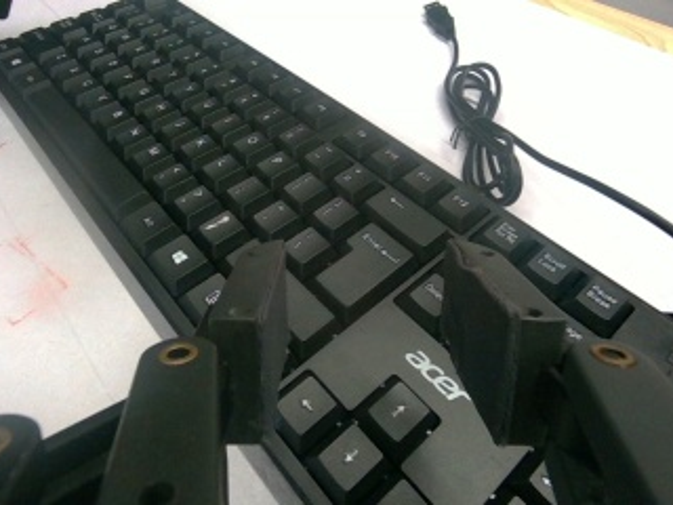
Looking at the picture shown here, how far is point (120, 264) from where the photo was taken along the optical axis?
0.186 m

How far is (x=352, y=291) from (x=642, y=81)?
10.45 inches

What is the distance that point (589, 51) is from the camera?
317 mm

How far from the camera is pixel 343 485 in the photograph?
12.0cm

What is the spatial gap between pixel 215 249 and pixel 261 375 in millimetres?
102

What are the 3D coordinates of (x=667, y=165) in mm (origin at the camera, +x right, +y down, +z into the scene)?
(173, -46, 241)

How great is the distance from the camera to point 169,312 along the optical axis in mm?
156

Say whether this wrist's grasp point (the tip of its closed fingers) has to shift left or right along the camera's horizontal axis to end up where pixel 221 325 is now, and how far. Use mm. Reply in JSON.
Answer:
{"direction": "left", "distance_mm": 24}

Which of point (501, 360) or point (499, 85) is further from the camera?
point (499, 85)

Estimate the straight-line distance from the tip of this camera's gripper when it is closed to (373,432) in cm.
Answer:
4.9

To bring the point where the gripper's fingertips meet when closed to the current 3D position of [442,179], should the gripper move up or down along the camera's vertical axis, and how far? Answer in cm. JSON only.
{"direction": "up", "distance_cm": 3.7}

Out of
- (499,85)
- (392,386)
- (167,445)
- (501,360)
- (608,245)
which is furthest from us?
(499,85)

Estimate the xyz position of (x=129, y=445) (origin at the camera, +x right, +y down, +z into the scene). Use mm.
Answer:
(-24, 22, 53)

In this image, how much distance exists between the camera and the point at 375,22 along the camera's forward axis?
0.332 m

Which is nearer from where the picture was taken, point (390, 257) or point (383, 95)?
point (390, 257)

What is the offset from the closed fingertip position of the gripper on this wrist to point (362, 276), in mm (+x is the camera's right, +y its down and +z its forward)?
(3, 2, 48)

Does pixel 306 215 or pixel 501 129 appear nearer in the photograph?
pixel 306 215

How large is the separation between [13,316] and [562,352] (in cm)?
18.6

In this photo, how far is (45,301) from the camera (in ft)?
0.573

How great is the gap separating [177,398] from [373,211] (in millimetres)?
130

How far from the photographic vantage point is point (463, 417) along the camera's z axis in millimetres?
135

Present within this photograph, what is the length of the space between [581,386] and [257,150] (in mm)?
166

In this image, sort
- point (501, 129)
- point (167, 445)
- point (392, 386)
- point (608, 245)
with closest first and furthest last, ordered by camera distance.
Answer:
point (167, 445)
point (392, 386)
point (608, 245)
point (501, 129)

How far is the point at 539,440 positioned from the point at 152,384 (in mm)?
63

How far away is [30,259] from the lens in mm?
187

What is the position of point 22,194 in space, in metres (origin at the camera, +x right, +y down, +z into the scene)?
(-0.149, -0.027, 0.211)

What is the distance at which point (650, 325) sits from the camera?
6.06 inches
